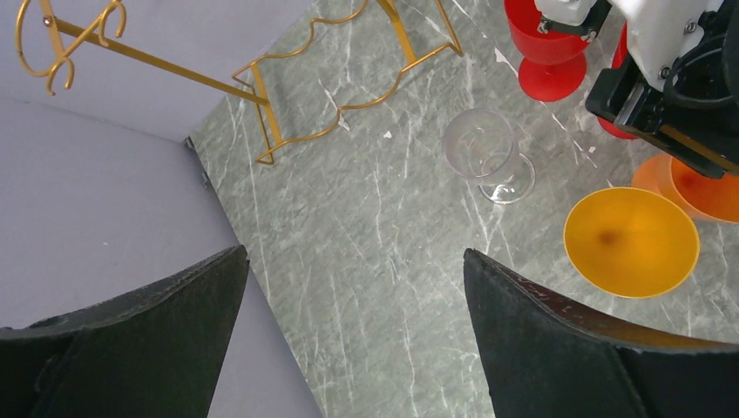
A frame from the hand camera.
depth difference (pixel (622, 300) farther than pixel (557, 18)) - 24.5 cm
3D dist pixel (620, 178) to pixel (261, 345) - 53.8 cm
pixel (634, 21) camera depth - 14.9 cm
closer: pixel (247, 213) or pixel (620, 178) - Pixel (620, 178)
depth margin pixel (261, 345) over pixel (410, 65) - 10.4 cm
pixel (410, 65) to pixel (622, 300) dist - 37.2 cm
